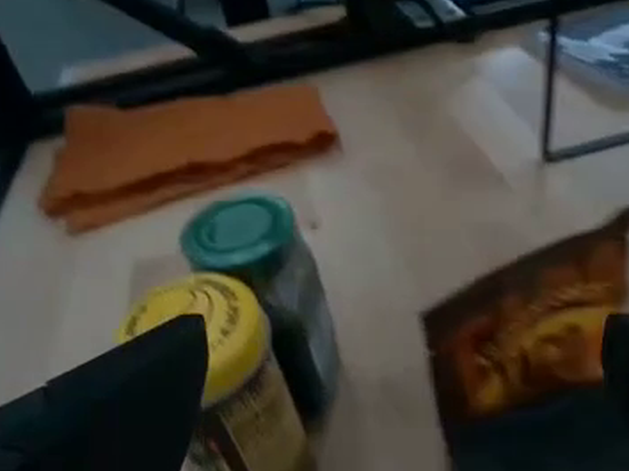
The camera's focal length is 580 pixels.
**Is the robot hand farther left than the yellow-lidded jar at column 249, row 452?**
no

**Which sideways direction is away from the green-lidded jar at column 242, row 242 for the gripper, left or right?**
right

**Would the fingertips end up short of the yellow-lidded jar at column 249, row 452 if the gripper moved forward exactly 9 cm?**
no

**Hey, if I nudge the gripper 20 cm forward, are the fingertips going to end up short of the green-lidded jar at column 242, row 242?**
no

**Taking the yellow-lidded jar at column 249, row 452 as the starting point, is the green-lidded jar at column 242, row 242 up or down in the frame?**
up

